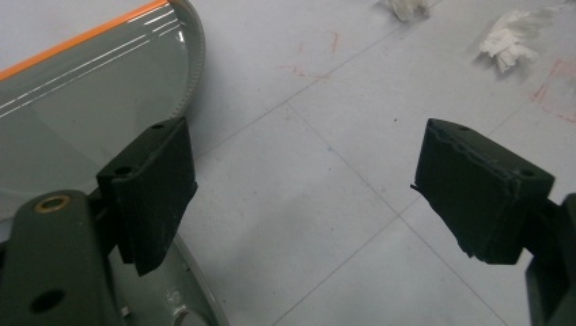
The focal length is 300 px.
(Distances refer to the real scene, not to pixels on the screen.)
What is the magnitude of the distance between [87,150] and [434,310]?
0.199 metres

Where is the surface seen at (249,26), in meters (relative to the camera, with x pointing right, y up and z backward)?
(-0.027, 0.099, -0.213)

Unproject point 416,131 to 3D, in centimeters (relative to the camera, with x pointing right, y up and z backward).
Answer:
(7.4, 1.8, -16.7)

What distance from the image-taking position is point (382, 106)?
17.5 cm

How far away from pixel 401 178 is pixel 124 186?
0.131 meters

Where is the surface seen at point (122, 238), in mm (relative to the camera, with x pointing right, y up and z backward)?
(-40, -19, -72)

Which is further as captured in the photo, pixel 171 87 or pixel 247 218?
pixel 171 87

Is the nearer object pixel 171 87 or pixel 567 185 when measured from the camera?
pixel 567 185

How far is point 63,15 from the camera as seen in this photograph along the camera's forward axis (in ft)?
0.747

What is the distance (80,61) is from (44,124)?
51 millimetres

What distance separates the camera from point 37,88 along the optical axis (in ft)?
0.633

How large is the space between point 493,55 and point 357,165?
4.59 inches

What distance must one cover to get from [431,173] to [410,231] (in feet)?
0.197

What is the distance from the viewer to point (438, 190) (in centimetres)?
8.9

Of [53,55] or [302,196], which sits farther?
[53,55]

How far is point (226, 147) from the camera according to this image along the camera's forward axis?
16.7cm

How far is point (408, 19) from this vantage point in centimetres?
20.7

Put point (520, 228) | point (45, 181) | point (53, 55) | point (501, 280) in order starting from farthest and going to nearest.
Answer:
1. point (53, 55)
2. point (45, 181)
3. point (501, 280)
4. point (520, 228)

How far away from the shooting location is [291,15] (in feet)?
0.708

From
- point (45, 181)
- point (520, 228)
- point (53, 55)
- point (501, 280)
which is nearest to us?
point (520, 228)

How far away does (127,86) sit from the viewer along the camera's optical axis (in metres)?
0.192

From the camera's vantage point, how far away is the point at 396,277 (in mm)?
132

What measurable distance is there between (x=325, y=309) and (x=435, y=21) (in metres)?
0.201
